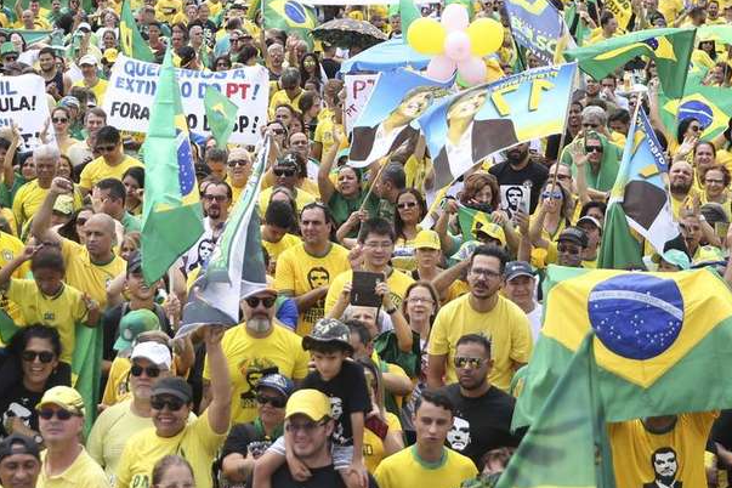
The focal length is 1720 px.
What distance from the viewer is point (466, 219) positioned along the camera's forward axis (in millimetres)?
10789

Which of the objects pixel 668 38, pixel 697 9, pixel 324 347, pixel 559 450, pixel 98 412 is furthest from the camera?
pixel 697 9

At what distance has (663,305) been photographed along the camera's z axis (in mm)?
7264

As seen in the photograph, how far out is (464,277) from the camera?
955 centimetres

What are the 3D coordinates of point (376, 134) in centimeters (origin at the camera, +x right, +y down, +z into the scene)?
(7, -74, 1164)

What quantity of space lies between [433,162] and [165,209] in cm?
229

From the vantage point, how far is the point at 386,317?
28.3 ft

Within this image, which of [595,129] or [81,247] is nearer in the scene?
[81,247]

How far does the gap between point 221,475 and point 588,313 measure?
1726 millimetres

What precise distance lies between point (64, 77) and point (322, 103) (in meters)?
2.64

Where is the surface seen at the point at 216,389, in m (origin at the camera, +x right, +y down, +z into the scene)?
(-0.64, 0.62, 7.33)

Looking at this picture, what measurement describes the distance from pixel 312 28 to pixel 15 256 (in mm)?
9753

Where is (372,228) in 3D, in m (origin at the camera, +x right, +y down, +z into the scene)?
(0.03, -0.08, 9.02)

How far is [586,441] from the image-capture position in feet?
16.0

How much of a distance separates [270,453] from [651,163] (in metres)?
4.10

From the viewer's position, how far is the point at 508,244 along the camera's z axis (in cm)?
1059

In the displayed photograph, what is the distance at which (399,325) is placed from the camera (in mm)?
8518

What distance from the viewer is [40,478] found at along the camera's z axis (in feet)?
22.7

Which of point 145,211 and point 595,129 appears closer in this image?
point 145,211

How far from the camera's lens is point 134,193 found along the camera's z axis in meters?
11.4

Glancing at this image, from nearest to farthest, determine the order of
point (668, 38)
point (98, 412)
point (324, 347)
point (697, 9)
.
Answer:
1. point (324, 347)
2. point (98, 412)
3. point (668, 38)
4. point (697, 9)

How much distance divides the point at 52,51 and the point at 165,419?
396 inches

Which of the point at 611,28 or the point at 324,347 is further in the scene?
the point at 611,28
